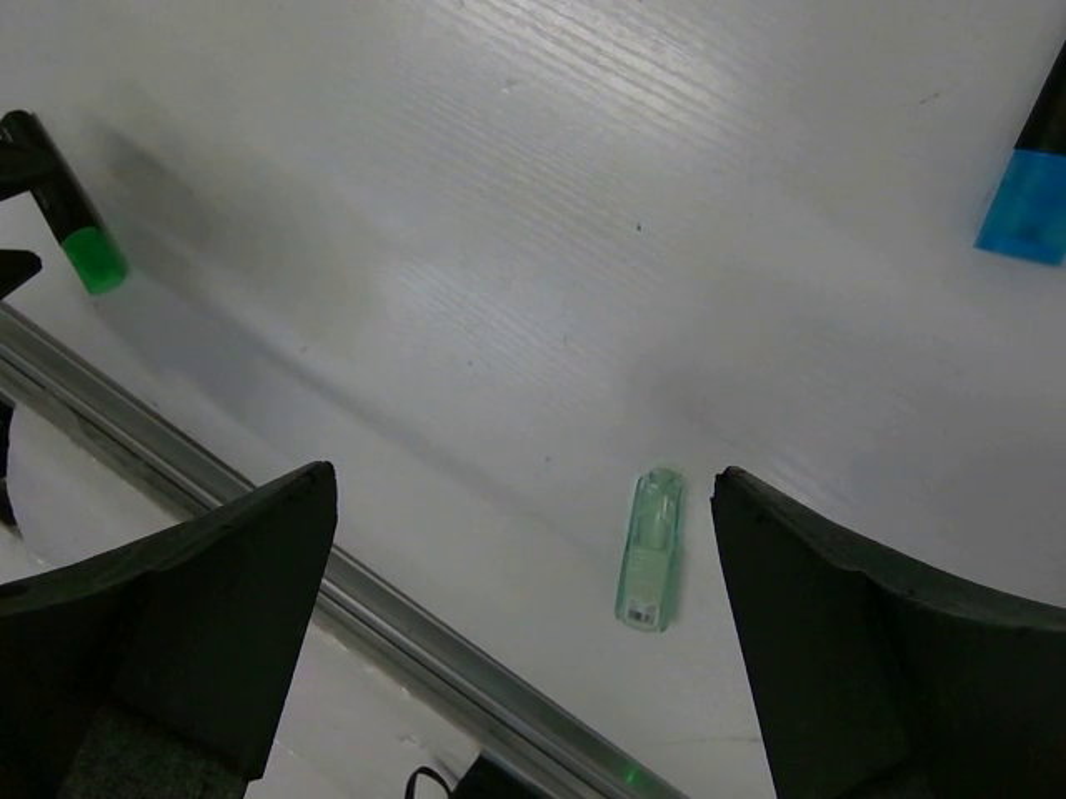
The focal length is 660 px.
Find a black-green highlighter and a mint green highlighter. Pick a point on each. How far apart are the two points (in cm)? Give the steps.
Black-green highlighter: at (35, 167), depth: about 35.8 cm
Mint green highlighter: at (645, 603), depth: about 31.2 cm
Gap across the image: about 40.0 cm
Depth gap = 35.8 - 31.2 = 4.6 cm
Straight-line distance = sqrt(gap across the image^2 + depth gap^2) = sqrt(40.0^2 + 4.6^2) = 40.3 cm
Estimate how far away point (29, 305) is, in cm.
42.6
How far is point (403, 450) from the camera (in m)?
0.350
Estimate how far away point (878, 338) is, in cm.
24.7
